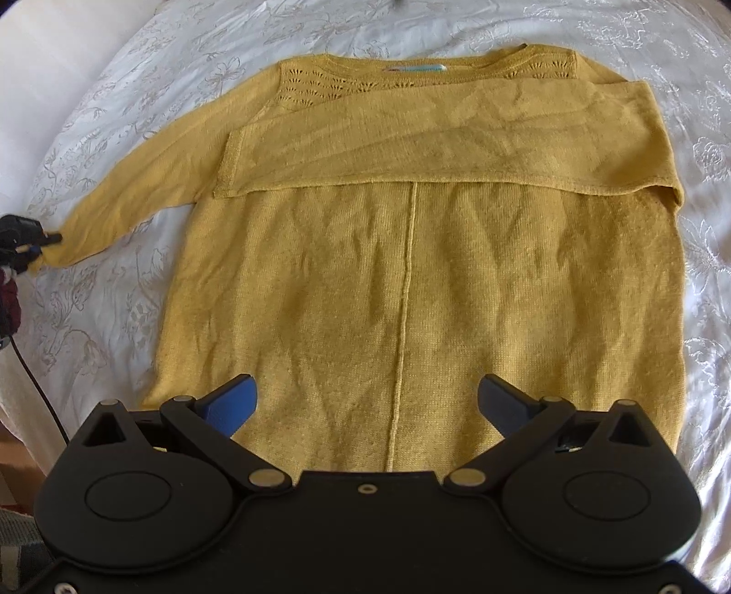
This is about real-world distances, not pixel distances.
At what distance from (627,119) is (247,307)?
33.7 centimetres

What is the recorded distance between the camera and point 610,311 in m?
0.16

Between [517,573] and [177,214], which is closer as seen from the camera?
[517,573]

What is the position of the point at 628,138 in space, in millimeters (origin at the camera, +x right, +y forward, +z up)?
(203, 186, 129)

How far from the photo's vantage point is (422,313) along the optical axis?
192 mm

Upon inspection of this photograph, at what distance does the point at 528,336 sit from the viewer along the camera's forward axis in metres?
0.17

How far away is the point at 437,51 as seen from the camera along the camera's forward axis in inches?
10.04

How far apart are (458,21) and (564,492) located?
0.40 metres

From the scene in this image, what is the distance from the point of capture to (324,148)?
0.24 meters

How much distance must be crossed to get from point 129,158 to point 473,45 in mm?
416

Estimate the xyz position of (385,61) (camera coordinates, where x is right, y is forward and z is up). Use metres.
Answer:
(0.015, 0.265, 0.229)

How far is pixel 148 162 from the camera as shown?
1.001 feet

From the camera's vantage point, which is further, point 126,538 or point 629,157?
point 629,157

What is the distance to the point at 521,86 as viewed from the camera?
0.716 feet

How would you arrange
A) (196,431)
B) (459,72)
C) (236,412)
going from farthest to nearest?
1. (459,72)
2. (236,412)
3. (196,431)

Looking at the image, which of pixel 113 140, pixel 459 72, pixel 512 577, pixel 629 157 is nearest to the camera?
pixel 512 577

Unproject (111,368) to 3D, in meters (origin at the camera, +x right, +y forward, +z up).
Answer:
(-0.241, 0.244, -0.061)

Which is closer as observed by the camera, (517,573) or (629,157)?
(517,573)

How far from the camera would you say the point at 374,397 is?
18.5cm

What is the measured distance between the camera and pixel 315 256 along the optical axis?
8.70 inches

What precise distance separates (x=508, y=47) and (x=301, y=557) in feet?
1.22

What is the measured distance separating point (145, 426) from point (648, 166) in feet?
1.04

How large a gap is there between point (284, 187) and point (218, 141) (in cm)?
11.8
